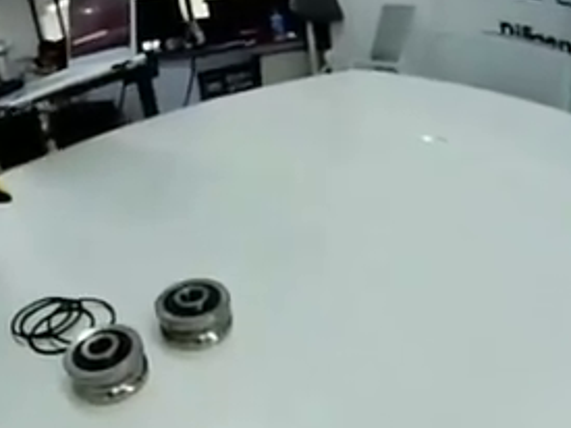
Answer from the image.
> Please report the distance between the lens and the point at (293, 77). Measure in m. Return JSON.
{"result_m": 2.542}
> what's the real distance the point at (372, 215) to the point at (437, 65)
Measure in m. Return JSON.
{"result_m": 1.872}
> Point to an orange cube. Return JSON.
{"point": null}
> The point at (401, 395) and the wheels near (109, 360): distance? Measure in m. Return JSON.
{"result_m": 0.140}
